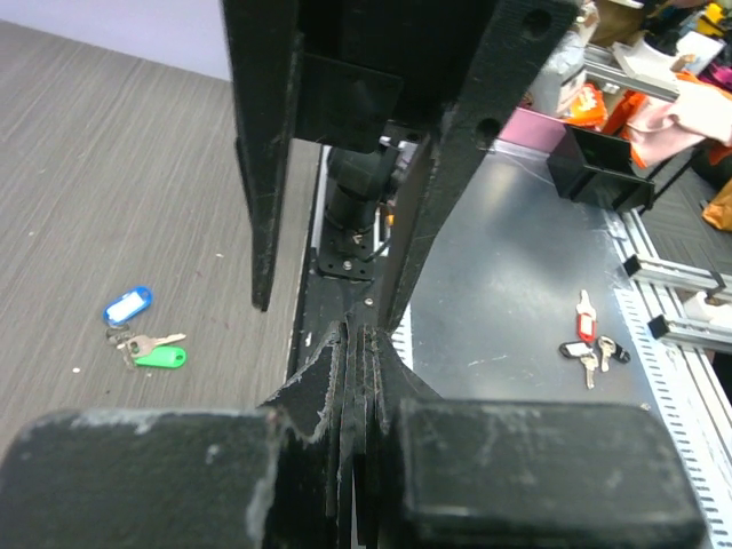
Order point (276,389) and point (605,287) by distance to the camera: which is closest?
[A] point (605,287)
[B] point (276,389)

B

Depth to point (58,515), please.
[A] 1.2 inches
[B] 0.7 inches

A

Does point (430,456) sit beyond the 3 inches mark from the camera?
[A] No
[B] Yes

A

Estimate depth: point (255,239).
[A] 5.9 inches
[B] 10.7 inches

A

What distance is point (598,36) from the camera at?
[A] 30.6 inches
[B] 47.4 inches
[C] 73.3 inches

B

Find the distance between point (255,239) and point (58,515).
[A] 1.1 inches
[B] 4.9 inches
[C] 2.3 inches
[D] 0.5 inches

B

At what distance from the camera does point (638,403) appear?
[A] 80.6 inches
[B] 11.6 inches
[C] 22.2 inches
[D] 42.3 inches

C

